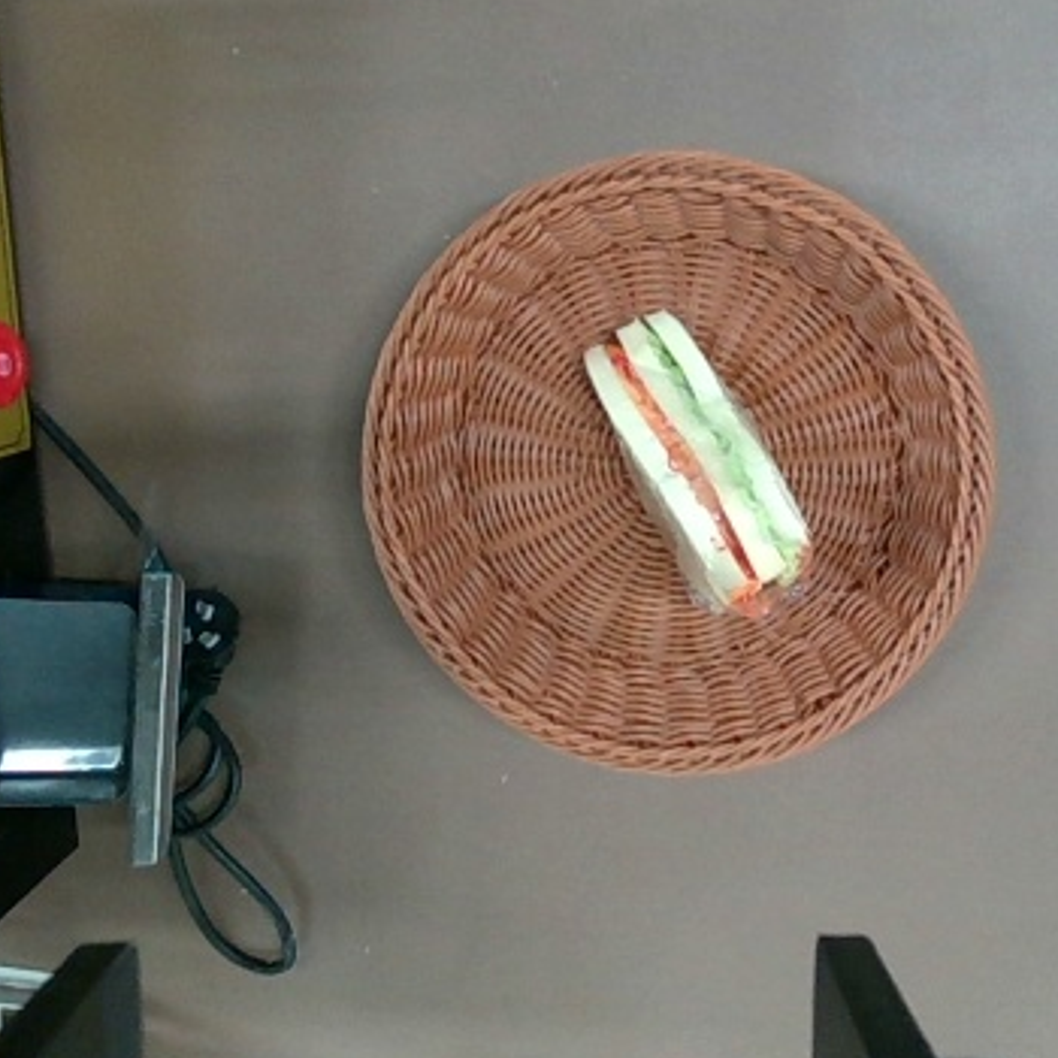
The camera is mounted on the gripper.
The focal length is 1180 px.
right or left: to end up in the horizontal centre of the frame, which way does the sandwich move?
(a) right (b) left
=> (b)
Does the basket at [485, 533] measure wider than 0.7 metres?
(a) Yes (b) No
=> (b)
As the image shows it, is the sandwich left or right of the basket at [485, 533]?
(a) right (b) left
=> (a)
